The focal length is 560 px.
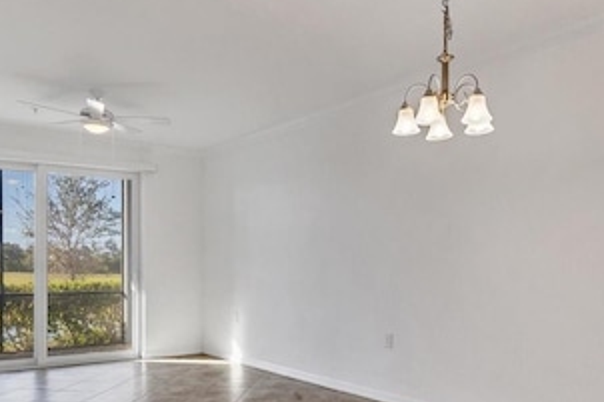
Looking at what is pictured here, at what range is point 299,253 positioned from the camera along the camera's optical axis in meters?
5.76

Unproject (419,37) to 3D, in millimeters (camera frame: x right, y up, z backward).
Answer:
(748, 1043, -3850)

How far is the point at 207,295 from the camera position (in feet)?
23.6

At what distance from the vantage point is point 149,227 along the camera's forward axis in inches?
273

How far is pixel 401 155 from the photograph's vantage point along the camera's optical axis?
477cm

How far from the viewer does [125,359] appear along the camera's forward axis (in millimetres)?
6607

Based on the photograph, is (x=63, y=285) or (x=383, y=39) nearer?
(x=383, y=39)

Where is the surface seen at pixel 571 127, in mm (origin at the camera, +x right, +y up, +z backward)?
(1676, 439, -3689)

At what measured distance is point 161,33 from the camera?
12.1 ft

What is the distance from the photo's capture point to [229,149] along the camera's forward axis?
22.8 feet

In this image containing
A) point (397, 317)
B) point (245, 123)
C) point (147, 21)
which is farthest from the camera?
point (245, 123)

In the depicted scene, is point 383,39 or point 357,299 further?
point 357,299

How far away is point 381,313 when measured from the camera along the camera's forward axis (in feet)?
15.8

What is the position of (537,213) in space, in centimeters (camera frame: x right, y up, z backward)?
(154, -10, -381)

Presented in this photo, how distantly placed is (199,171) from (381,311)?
357 centimetres

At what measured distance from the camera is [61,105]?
527 cm

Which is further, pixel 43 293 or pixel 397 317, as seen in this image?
pixel 43 293

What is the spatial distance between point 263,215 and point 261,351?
1551mm

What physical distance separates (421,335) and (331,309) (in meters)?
1.10

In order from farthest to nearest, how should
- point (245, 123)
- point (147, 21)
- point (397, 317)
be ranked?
1. point (245, 123)
2. point (397, 317)
3. point (147, 21)

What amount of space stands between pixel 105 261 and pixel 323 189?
9.89 feet

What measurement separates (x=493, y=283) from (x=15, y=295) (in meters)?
5.02

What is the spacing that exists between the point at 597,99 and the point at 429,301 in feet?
5.95
